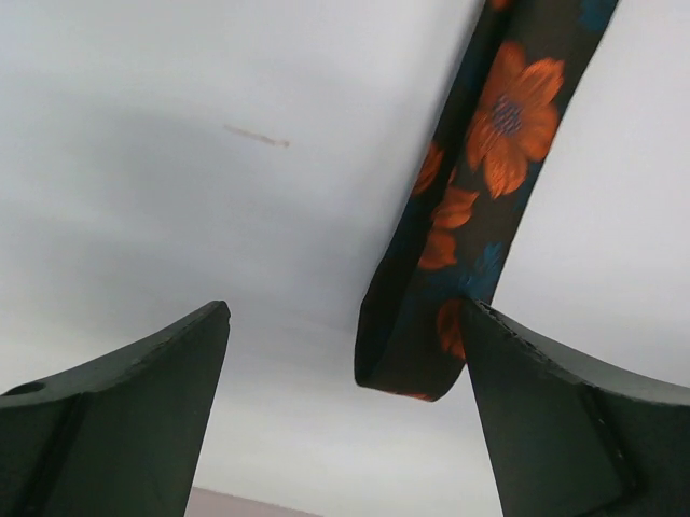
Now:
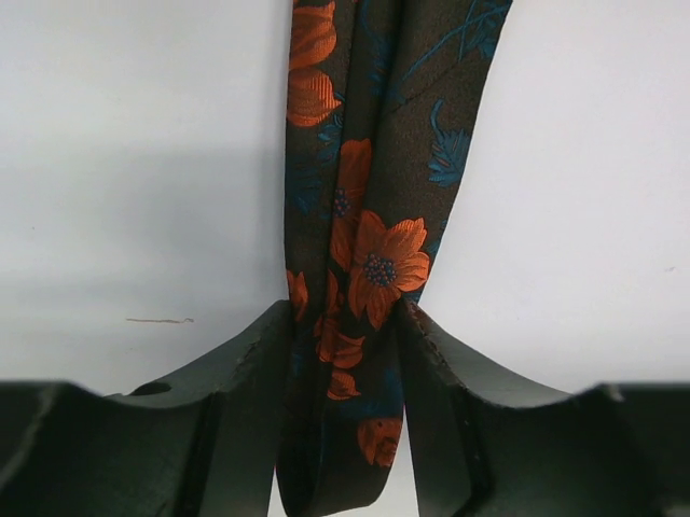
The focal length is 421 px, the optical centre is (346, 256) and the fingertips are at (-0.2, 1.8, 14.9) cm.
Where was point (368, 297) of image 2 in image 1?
[488, 147]
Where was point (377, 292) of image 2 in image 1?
[499, 143]
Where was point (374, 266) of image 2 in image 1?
[501, 112]
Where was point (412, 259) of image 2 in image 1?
[540, 112]
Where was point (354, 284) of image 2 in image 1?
[477, 129]
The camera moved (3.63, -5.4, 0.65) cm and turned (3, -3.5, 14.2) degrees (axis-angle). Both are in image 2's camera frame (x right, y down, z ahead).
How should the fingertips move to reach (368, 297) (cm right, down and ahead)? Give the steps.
In image 1: (488, 147)
Lens distortion: small
With the camera's turn undone = (488, 147) rotated by (-3, 3.5, -14.2) degrees = (486, 133)
Disparity in y = 133 - 297 = -164 px
Pixels from centre = 133 - 256 = -123 px
Depth = (focal length × move down - pixels from centre × move ahead) / disparity = (421 × (-5.4) - (-123) × 0.65) / (-164) = (-2273.4 - (-79.95)) / (-164) = -2193.45 / (-164) = 13.4 cm
Right of the camera = (x - centre x) × depth / focal length = (368 - 346) × 13.4 / 421 = 0.7 cm
Down from the camera = (y - centre y) × depth / focal length = (297 - 256) × 13.4 / 421 = 1.3 cm
From the fingertips = (right, down, depth) - fingertips = (0.7, 1.3, 13.4) - (-0.2, 1.8, 14.9) = (0.9, -0.5, -1.5) cm
Is that point where the fingertips would close? maybe
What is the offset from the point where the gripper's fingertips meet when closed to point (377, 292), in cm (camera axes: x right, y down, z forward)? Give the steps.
In image 1: (499, 143)
Lens distortion: small
With the camera's turn undone = (499, 143) rotated by (-3, 3.5, -14.2) degrees = (496, 127)
Disparity in y = 127 - 292 = -165 px
Pixels from centre = 127 - 256 = -129 px
Depth = (focal length × move down - pixels from centre × move ahead) / disparity = (421 × (-5.4) - (-129) × 0.65) / (-165) = (-2273.4 - (-83.85)) / (-165) = -2189.55 / (-165) = 13.3 cm
Right of the camera = (x - centre x) × depth / focal length = (377 - 346) × 13.3 / 421 = 1.0 cm
Down from the camera = (y - centre y) × depth / focal length = (292 - 256) × 13.3 / 421 = 1.1 cm
From the fingertips = (right, down, depth) - fingertips = (1.0, 1.1, 13.3) - (-0.2, 1.8, 14.9) = (1.2, -0.7, -1.6) cm
Is that point where the fingertips would close? maybe
